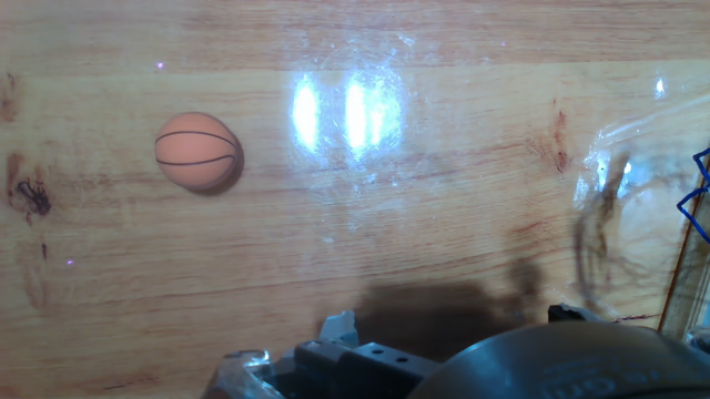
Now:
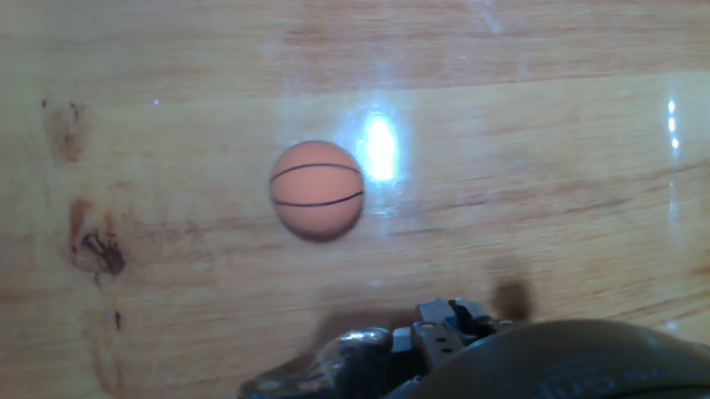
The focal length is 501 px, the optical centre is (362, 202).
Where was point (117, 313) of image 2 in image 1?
[43, 245]
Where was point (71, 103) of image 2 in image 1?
[8, 74]
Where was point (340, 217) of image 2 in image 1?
[208, 175]
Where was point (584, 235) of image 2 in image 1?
[423, 198]
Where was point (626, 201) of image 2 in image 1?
[459, 171]
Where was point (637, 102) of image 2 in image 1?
[474, 89]
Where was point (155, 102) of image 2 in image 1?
[77, 75]
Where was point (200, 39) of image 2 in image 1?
[113, 23]
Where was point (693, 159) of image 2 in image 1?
[517, 138]
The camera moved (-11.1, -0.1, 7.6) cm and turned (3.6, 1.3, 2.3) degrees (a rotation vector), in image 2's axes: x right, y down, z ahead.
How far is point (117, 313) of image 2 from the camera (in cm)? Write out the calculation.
In image 1: (43, 245)
Lens distortion: small
Corrected for the turn = (43, 245) rotated by (-3.6, -1.3, -2.3) degrees = (27, 291)
Parallax in x = 27 - 117 = -90 px
Pixels from centre = 27 - 362 = -335 px
Depth = (focal length * move right - pixels from centre * move ahead) / parallax = (501 * (-11.1) - (-335) * 7.6) / (-90) = (-5561.1 - (-2546)) / (-90) = -3015.1 / (-90) = 33.5 cm
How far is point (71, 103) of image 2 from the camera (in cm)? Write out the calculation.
In image 1: (8, 74)
Lens distortion: small
Corrected for the turn = (8, 74) rotated by (-3.6, -1.3, -2.3) degrees = (-9, 120)
Parallax in x = -9 - 71 = -80 px
Pixels from centre = -9 - 362 = -371 px
Depth = (focal length * move right - pixels from centre * move ahead) / parallax = (501 * (-11.1) - (-371) * 7.6) / (-80) = (-5561.1 - (-2819.6)) / (-80) = -2741.5 / (-80) = 34.3 cm
